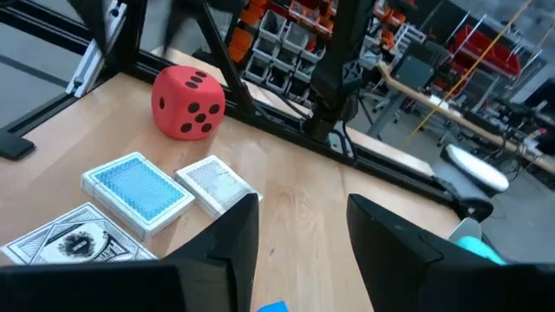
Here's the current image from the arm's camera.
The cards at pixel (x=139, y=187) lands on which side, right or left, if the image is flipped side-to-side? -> right
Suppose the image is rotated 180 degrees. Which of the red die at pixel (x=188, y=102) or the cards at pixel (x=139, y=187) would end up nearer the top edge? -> the cards
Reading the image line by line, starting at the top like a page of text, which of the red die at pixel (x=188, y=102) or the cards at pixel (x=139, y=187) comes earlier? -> the red die
